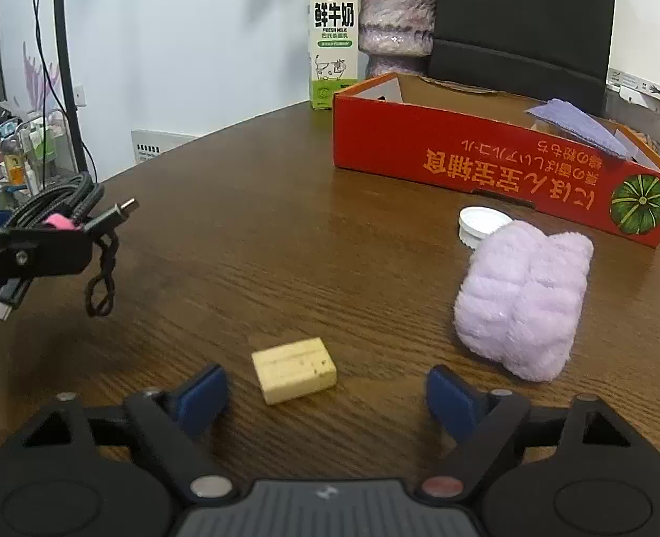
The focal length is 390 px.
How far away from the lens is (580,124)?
271 mm

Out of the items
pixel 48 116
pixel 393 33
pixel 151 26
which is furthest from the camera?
pixel 48 116

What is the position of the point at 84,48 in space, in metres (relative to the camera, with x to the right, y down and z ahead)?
(-0.890, -0.807, 1.063)

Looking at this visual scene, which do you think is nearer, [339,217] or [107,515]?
[107,515]

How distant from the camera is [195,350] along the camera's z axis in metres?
0.18

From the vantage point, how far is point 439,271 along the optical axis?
0.764ft

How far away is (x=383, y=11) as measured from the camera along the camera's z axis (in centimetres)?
48.1

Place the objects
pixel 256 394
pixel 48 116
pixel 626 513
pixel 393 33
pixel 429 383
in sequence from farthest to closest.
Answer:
pixel 48 116 > pixel 393 33 > pixel 256 394 > pixel 429 383 > pixel 626 513

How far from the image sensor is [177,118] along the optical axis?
3.261ft

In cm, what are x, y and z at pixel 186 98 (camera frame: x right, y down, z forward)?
(-38.4, -45.7, 93.8)

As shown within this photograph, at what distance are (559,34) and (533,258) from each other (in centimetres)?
42.5

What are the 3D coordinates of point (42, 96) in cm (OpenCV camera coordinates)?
(-133.3, -81.1, 133.3)

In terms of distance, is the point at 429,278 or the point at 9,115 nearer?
the point at 429,278

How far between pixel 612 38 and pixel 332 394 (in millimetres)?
654

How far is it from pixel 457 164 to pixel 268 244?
175 mm

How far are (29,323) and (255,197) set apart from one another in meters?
0.20

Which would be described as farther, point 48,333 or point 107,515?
point 48,333

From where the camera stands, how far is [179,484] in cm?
5.4

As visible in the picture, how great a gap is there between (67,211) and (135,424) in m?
0.13

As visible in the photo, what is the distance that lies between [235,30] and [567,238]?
0.85 m

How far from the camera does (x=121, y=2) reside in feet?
2.86

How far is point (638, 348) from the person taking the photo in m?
0.17

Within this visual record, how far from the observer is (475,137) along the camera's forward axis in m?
0.29
